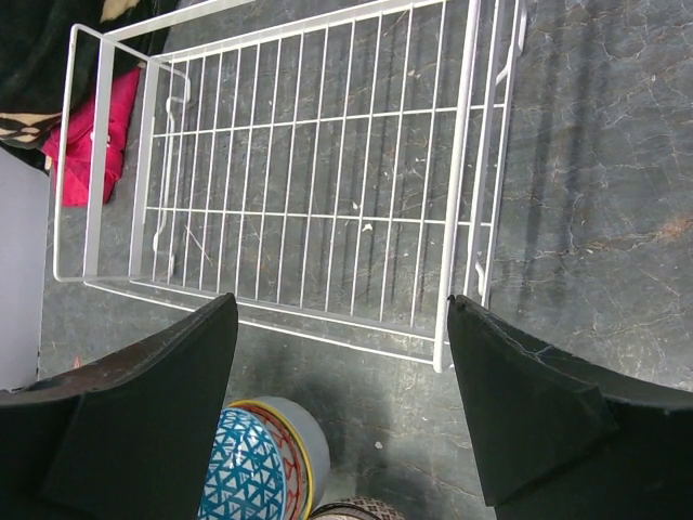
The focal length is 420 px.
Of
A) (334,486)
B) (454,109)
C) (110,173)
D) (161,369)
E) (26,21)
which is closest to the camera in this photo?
(161,369)

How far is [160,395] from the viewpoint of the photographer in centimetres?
8.7

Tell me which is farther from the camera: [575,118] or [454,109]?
[454,109]

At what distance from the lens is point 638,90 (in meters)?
0.293

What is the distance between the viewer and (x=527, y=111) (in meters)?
0.329

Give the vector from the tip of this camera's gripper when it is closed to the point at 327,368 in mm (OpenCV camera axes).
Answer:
(-17, 90, 271)

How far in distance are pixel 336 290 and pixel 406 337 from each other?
8.4cm

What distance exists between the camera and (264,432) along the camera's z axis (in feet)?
1.102

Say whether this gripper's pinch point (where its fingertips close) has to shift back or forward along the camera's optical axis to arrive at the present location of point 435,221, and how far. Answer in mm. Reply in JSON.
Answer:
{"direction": "forward", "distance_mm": 203}

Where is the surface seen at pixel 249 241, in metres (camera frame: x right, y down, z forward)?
(-0.108, -0.023, 0.473)

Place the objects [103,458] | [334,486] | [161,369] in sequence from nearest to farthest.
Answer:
1. [103,458]
2. [161,369]
3. [334,486]

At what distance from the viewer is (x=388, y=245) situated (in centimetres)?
38.8

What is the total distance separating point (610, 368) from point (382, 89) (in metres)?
0.298

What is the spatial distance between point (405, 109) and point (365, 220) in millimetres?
106

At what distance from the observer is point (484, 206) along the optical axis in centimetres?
34.5

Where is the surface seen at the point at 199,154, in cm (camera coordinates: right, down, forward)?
(-17.9, -13.0, 51.3)

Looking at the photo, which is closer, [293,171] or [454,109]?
[454,109]

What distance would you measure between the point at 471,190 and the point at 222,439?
28.4 centimetres

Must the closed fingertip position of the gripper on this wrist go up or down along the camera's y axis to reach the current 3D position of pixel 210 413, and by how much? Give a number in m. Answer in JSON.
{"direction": "down", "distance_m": 0.026}

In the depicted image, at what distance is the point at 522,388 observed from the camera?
8.8 centimetres

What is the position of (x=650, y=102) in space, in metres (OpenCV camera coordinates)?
(0.210, -0.110, 0.290)

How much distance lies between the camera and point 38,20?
45.9 centimetres

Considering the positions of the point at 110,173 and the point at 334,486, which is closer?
the point at 334,486

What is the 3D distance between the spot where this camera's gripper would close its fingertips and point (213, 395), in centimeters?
5.1

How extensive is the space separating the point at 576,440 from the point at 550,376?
1.4 centimetres

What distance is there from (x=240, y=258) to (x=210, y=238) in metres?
0.054

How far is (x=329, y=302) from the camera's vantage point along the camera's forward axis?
16.54 inches
